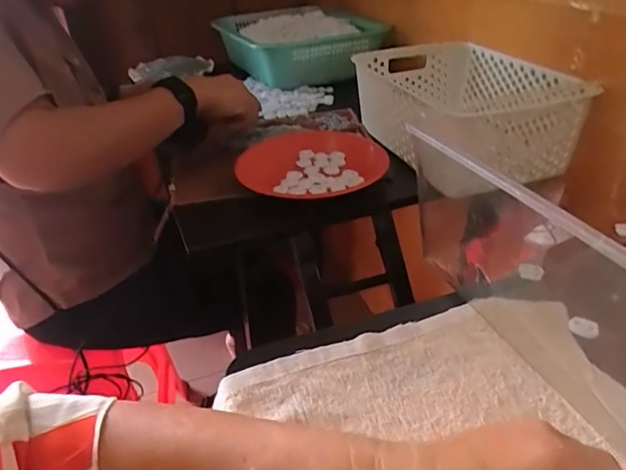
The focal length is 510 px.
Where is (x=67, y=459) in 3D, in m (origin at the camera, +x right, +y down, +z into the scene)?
(-0.131, 0.120, 0.274)

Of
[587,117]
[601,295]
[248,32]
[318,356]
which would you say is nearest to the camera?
[318,356]

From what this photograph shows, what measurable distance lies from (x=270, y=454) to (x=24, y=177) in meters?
0.560

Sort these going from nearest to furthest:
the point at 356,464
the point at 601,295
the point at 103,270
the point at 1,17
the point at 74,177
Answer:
the point at 356,464
the point at 601,295
the point at 1,17
the point at 74,177
the point at 103,270

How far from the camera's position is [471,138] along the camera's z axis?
580 millimetres

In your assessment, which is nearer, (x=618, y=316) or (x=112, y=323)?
(x=618, y=316)

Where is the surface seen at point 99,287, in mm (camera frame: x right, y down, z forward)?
(-323, 79, 777)

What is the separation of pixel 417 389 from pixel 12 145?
1.753 ft

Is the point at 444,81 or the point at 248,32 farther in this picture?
the point at 248,32

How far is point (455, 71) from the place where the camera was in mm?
832

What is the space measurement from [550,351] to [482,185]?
0.876ft

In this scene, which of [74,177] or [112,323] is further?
[112,323]

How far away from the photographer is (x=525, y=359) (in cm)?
39.8

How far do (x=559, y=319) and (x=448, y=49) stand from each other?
528 millimetres

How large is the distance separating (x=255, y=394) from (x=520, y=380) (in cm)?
19.6

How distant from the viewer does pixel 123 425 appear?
286 millimetres

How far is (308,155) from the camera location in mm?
722

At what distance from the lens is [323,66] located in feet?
3.497

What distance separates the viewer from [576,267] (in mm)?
474

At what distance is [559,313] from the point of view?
1.428 ft

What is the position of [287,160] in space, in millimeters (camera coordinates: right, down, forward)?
(-35, -100, 694)

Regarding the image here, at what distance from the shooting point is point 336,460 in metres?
0.252

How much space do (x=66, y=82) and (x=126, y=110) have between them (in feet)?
0.575
